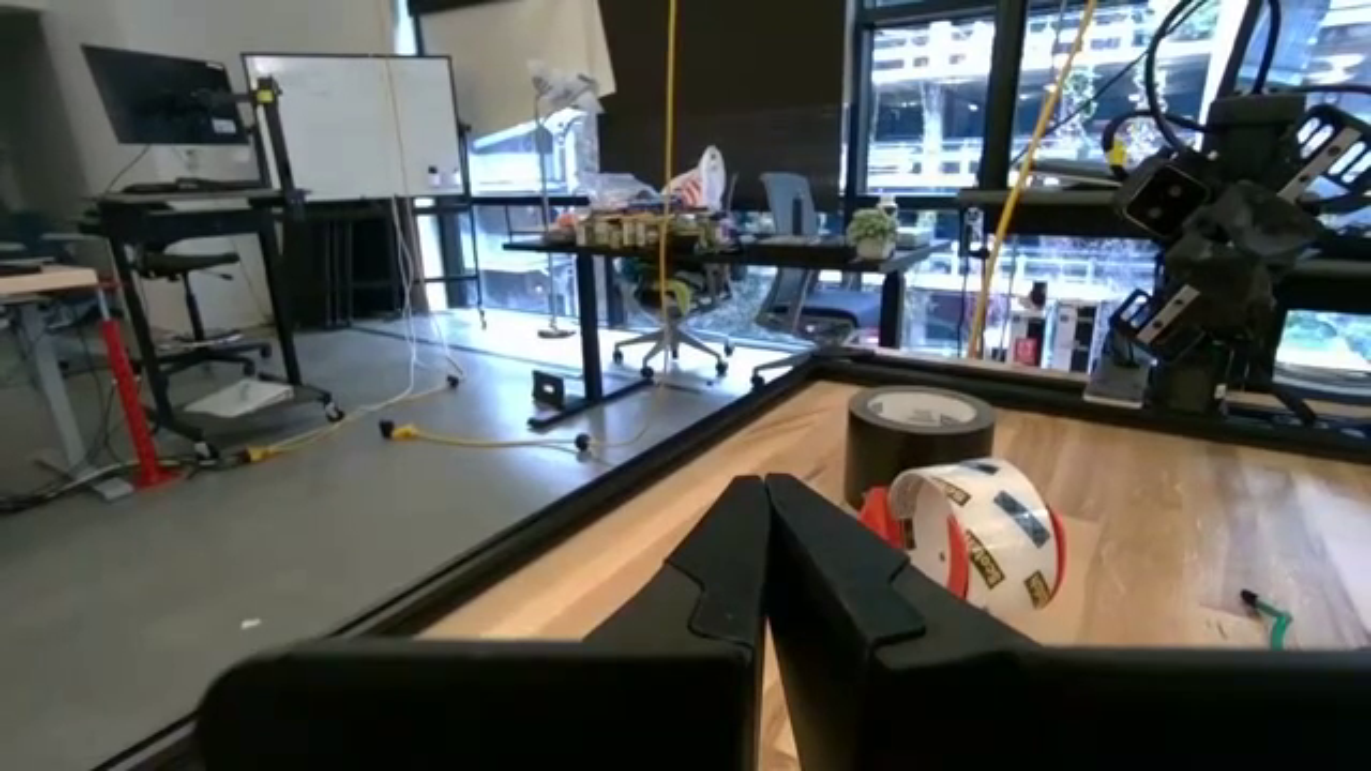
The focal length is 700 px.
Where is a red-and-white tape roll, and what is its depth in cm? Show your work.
Pixel: (958, 512)
Edge pixels: (912, 471), (1055, 593)
Span in pixels = √((1055 − 912)² + (593 − 471)²) = 188 px
Physical span ≈ 9.4 cm
Distance = focal length × physical span ÷ span in pixels = 700 × 9.4 ÷ 188 = 35.0 cm
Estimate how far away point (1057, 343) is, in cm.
363.4
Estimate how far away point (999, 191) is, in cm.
115.2
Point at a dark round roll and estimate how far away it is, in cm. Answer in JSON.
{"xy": [915, 427], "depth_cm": 48.3}
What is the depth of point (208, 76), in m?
2.72
